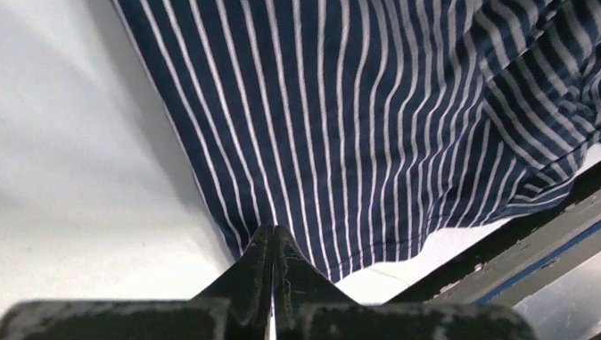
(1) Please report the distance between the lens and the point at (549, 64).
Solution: 0.150 m
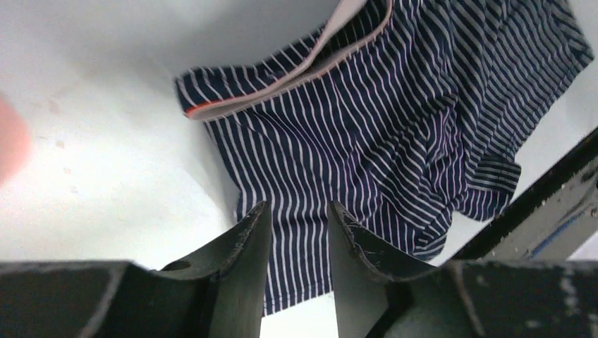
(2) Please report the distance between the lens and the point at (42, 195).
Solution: 0.168 m
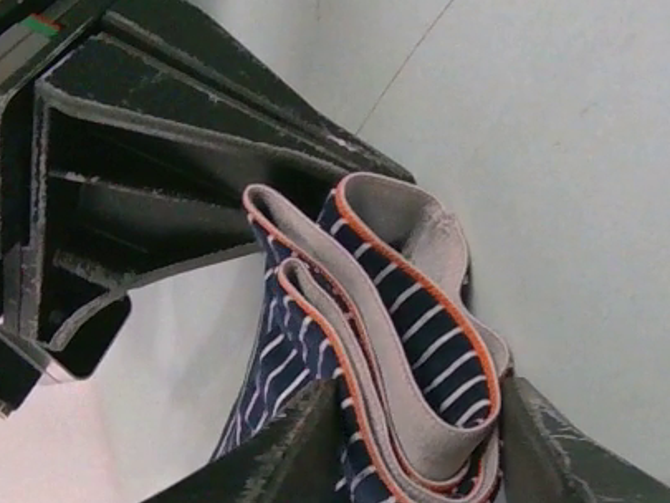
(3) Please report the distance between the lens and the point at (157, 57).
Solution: 0.172 m
